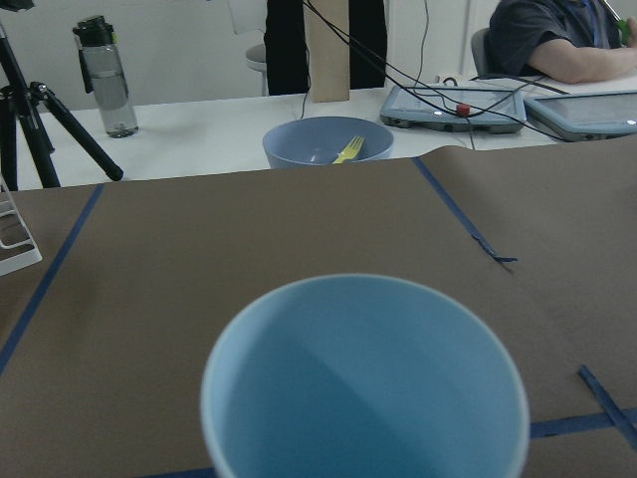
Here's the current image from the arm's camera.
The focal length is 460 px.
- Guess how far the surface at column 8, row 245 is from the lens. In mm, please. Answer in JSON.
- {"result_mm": 432}
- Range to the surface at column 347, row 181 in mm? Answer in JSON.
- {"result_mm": 549}
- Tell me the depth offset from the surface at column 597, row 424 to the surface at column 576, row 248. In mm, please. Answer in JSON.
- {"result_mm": 154}
